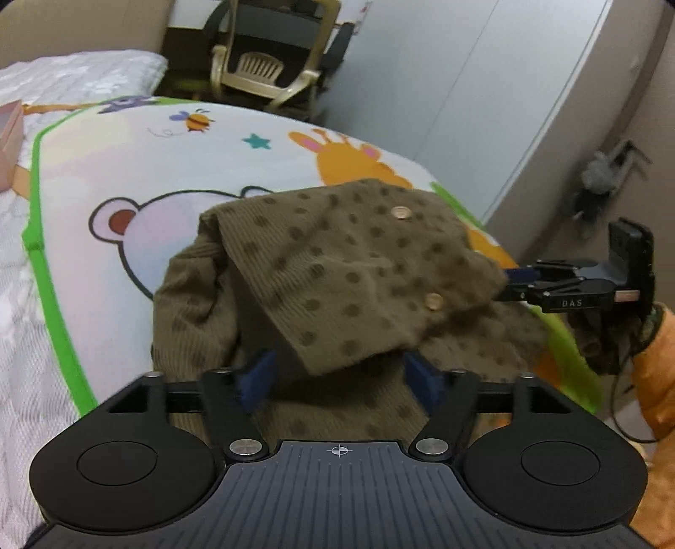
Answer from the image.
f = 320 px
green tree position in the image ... not found
